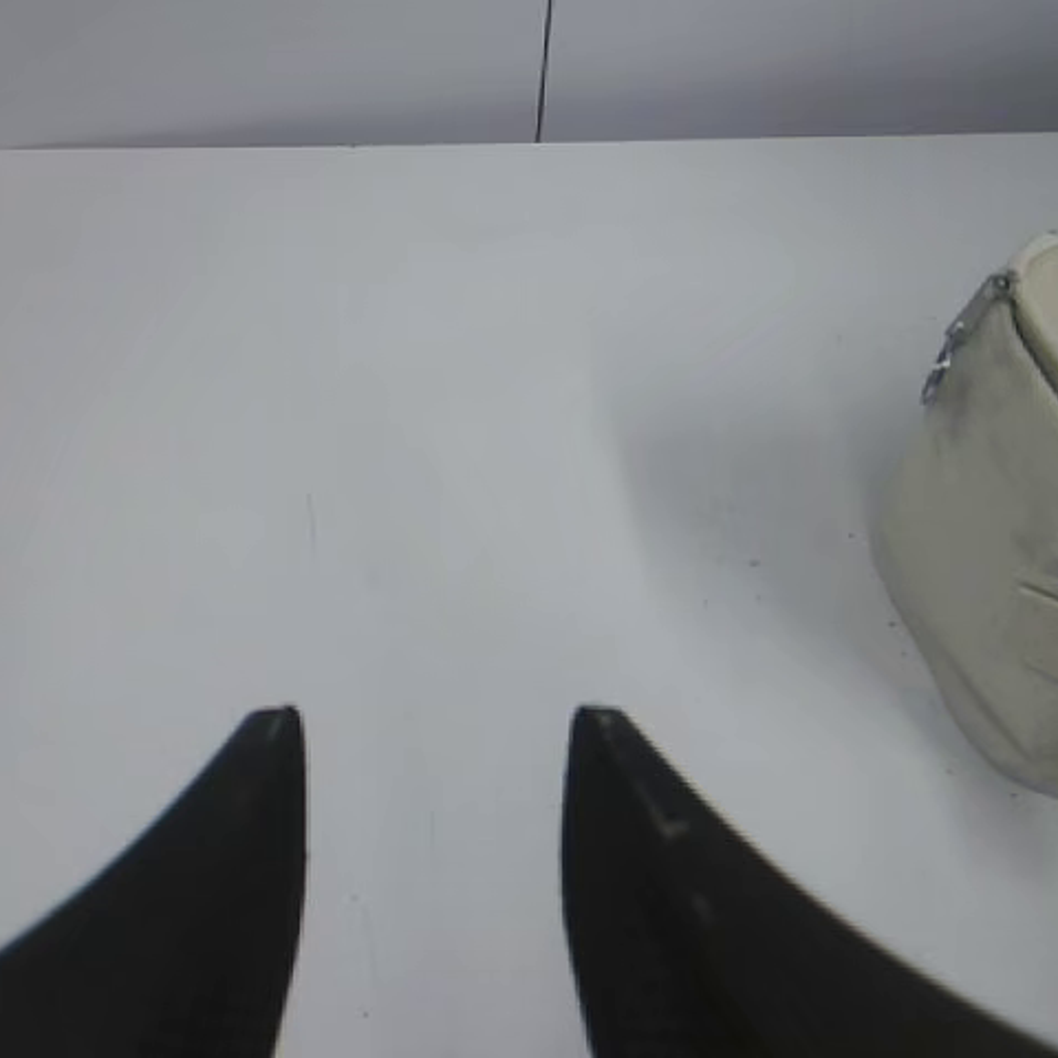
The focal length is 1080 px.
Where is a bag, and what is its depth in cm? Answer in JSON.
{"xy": [1003, 574], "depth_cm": 35.9}
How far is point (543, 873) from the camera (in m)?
0.37
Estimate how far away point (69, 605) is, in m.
0.46
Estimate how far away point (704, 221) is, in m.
0.63
